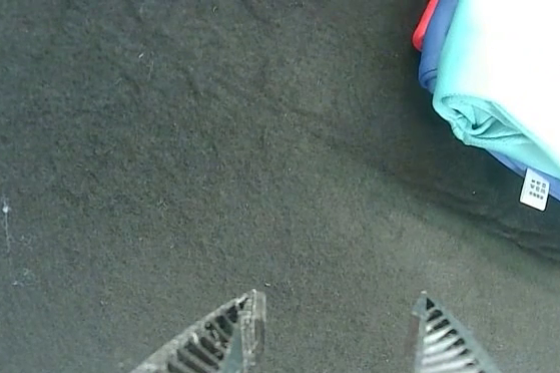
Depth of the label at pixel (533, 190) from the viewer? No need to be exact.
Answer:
23 centimeters
